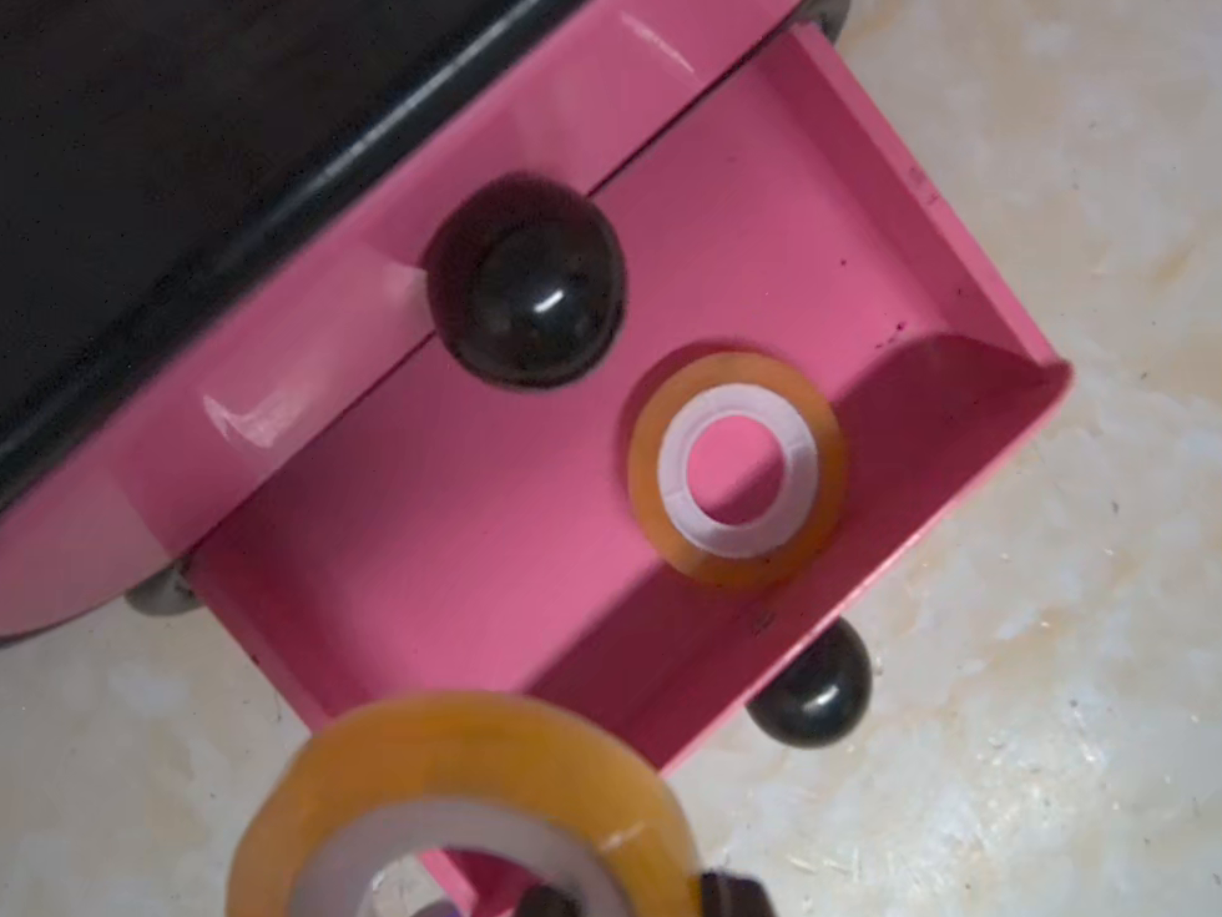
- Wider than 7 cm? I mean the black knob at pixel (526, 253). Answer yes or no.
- no
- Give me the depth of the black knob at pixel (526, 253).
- 4.5 in or so.
